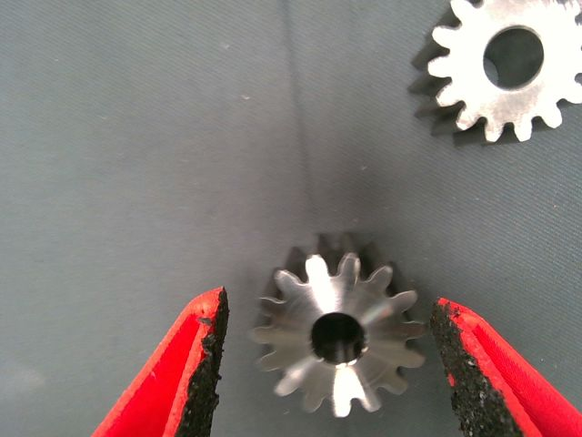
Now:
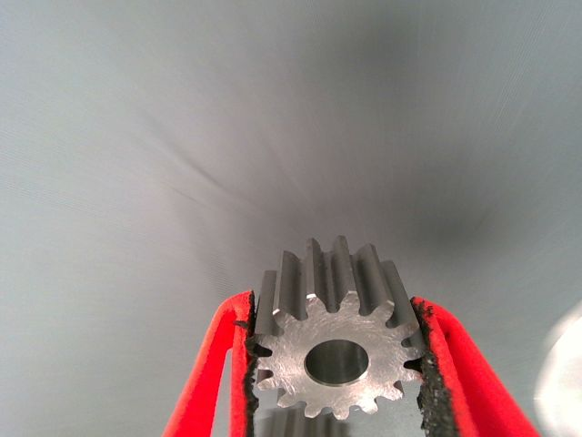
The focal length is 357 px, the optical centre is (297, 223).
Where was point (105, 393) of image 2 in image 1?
[50, 189]
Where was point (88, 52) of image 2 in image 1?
out of view
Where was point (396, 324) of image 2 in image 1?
on the gripper
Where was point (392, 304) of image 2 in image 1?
on the gripper
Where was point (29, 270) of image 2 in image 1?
out of view
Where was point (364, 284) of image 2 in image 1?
on the gripper
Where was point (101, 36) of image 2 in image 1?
out of view
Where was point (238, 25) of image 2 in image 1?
out of view
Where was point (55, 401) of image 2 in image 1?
out of view
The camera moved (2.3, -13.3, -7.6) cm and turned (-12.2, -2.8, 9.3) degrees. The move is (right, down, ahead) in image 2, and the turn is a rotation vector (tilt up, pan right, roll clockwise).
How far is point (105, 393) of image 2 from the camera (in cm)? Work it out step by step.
Match in image 1: (50, 189)
Lens distortion: small
Without the rotation = (50, 189) rotated by (12.2, 2.8, -9.3) degrees = (59, 152)
Shift in y = 152 - 393 = -241 px
Pixels from centre = 152 - 223 = -71 px
Depth = (focal length · move down - pixels from centre · move ahead) / shift = (357 · (-13.3) - (-71) · (-7.6)) / (-241) = (-4748.1 - 539.6) / (-241) = -5287.7 / (-241) = 21.9 cm
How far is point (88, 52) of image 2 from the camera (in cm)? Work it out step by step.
Match in image 1: out of view, so can't triangulate
Depth ≈ 13.7 cm
